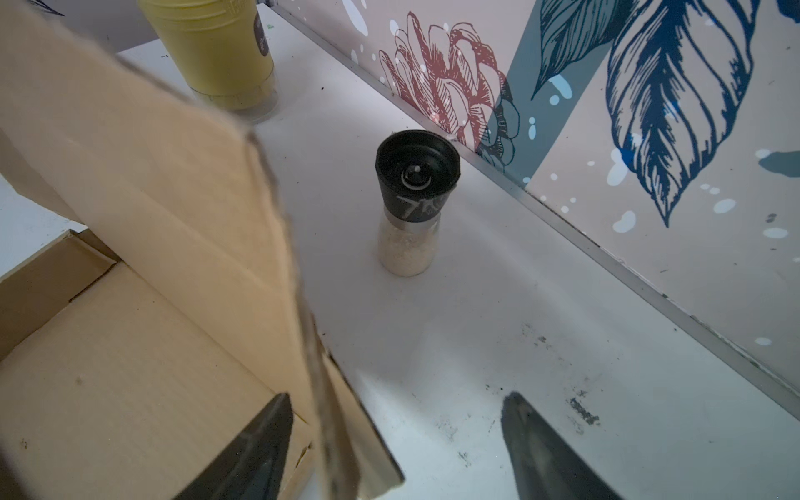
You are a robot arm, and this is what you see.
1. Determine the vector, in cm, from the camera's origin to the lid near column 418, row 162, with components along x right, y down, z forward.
(1.5, -5.9, 21.2)
